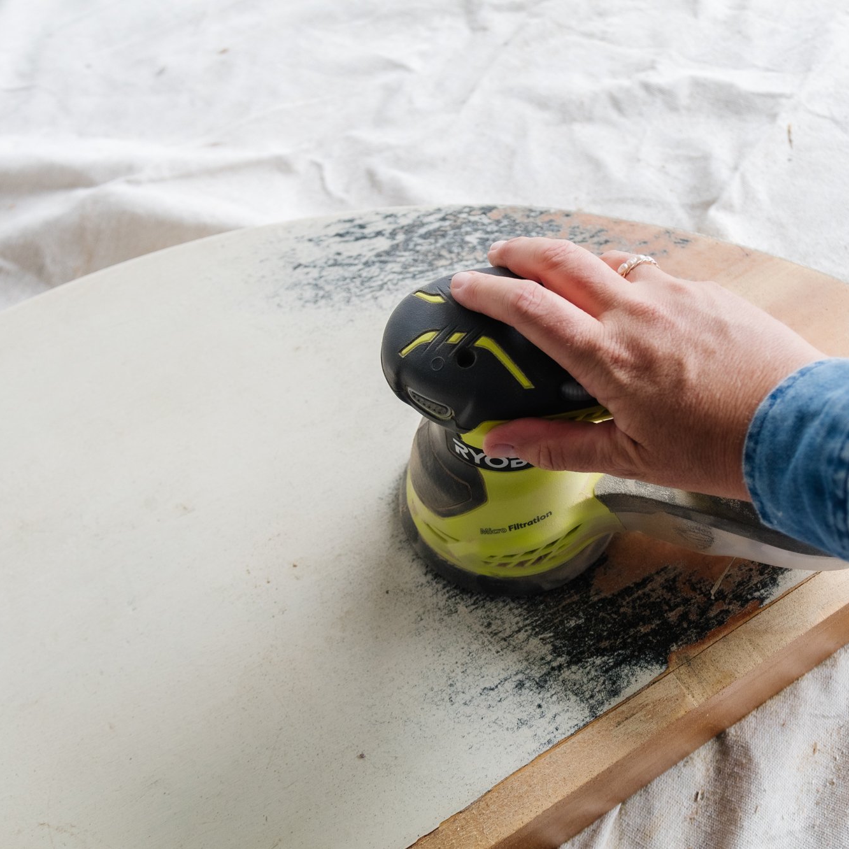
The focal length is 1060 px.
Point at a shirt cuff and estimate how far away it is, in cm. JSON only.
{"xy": [823, 445], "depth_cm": 43.7}
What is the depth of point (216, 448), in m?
0.732
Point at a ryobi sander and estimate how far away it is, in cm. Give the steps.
Position in the image: (515, 493)
Opposite edges: (385, 371), (844, 566)
Apparent size = √((844 − 385)² + (566 − 371)²) = 499 px
Physical size ≈ 29.1 cm
Depth = focal length × physical size / apparent size = 1060 × 29.1 / 499 = 61.8 cm
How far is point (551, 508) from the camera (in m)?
0.624
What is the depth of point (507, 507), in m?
0.620
